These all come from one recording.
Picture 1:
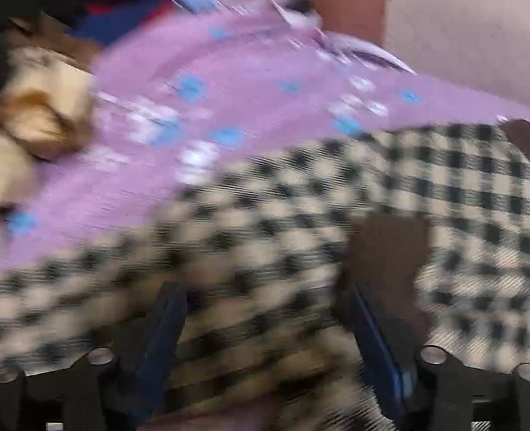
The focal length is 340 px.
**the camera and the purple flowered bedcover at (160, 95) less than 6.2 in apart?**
No

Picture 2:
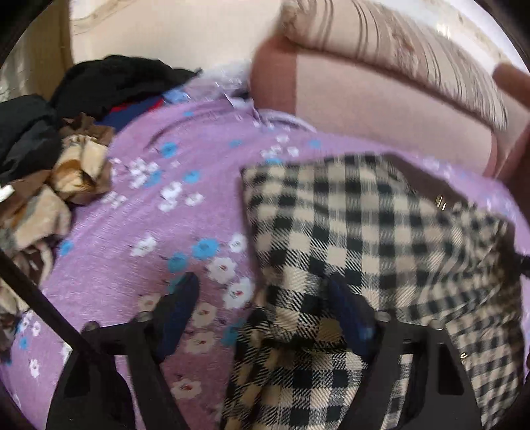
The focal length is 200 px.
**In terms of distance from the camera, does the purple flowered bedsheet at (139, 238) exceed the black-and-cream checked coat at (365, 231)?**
Yes

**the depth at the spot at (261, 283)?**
6.4 in

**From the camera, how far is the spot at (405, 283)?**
4.6 in

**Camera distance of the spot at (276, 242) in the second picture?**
5.7 in

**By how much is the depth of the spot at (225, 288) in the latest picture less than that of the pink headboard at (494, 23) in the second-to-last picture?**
6.5 in

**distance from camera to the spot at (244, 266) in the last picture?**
6.8 in

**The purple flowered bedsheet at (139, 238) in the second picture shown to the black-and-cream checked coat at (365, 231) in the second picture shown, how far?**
8.3 in

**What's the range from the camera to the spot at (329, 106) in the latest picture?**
14.1 in

